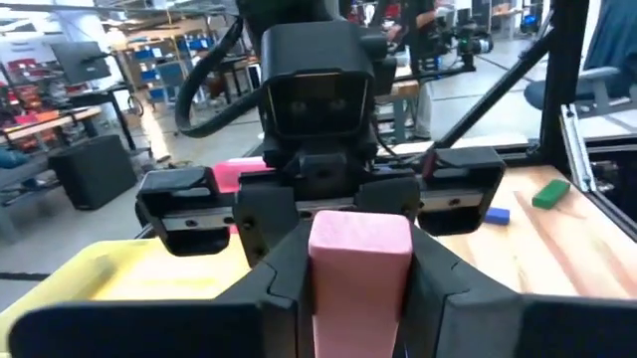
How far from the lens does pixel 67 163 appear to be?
2.870m

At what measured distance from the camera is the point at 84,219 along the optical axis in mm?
3003

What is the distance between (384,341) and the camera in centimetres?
9.3

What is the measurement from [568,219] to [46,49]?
16.243 ft

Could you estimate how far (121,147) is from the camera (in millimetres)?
3331

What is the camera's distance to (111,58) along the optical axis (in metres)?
4.111

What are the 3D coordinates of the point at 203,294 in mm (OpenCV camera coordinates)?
(-159, 153, 434)

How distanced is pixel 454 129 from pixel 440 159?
488 millimetres

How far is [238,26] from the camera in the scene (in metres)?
0.178

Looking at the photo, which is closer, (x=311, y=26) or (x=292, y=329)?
(x=292, y=329)

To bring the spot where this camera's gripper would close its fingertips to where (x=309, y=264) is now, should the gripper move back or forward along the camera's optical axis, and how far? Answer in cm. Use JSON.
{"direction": "back", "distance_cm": 2.9}

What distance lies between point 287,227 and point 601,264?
40.6 centimetres

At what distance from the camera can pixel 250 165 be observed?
28.01 inches

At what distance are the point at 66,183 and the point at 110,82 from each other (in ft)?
5.562

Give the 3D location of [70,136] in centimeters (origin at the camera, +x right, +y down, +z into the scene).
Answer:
(-266.9, -48.3, 339.8)

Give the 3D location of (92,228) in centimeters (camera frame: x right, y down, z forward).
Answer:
(-199.9, 40.4, 279.3)

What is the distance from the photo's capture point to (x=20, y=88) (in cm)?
325.8

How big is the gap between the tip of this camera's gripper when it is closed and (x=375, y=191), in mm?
44

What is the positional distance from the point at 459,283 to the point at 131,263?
0.533 m

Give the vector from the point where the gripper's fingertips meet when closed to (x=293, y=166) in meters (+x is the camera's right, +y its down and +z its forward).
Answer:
(-0.024, -0.027, 0.054)

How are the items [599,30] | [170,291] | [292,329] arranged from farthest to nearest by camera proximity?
[599,30], [170,291], [292,329]

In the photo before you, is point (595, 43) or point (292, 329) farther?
point (595, 43)

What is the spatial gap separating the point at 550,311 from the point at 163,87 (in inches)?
218.15

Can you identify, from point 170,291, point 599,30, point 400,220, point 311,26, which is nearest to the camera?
point 400,220

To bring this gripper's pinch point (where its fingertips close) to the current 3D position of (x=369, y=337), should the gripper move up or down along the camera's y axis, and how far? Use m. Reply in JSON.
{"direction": "down", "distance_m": 0.026}

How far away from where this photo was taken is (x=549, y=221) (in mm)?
449

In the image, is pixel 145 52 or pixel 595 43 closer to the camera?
pixel 595 43
